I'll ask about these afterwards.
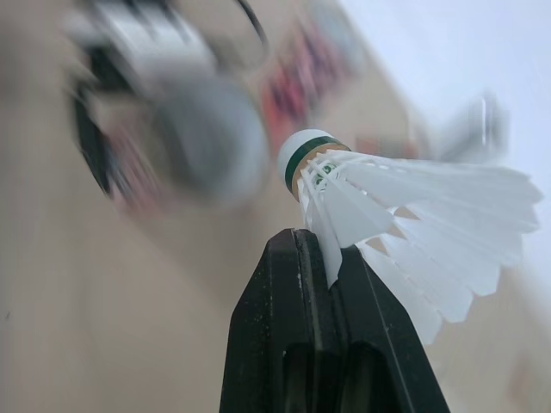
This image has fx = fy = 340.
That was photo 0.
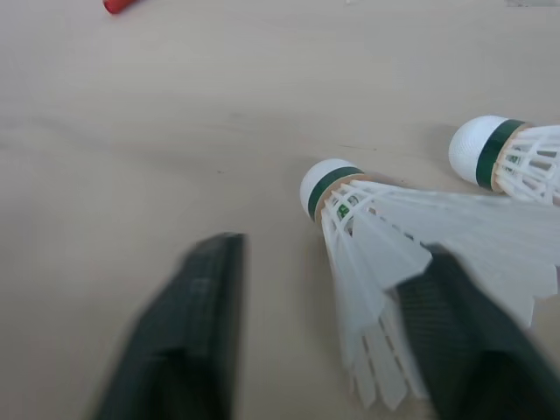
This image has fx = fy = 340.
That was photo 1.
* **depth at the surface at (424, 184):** 14.4 centimeters
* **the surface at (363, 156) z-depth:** 15.4 centimeters
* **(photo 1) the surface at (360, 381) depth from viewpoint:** 9.0 centimeters
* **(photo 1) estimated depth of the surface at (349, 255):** 9.8 centimeters
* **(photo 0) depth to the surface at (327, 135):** 12.5 centimeters
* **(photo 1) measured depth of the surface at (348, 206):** 11.6 centimeters
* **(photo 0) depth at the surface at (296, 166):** 11.0 centimeters
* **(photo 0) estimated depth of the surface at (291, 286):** 6.4 centimeters
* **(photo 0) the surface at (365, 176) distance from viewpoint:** 9.8 centimeters
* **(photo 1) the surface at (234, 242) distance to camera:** 9.0 centimeters
